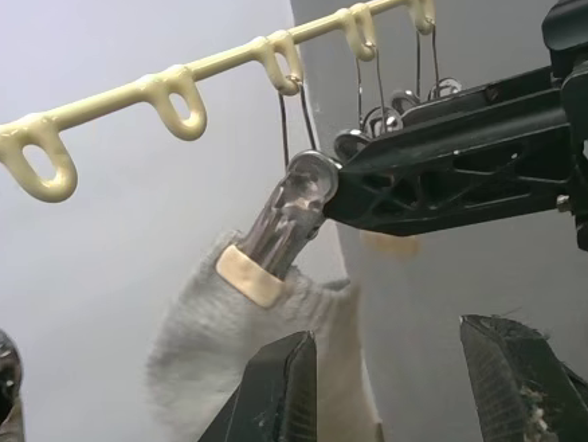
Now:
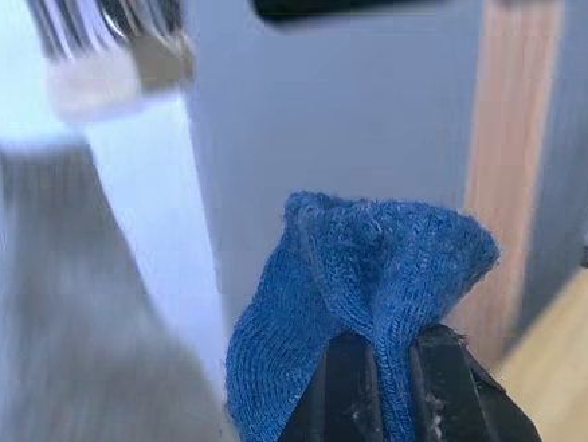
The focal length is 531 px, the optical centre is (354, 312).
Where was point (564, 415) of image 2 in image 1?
out of view
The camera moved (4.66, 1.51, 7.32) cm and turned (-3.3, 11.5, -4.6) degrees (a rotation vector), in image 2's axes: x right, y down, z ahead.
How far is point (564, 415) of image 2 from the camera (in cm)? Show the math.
Match in image 1: out of view, so can't triangulate
Depth by eye ≈ 30.2 cm
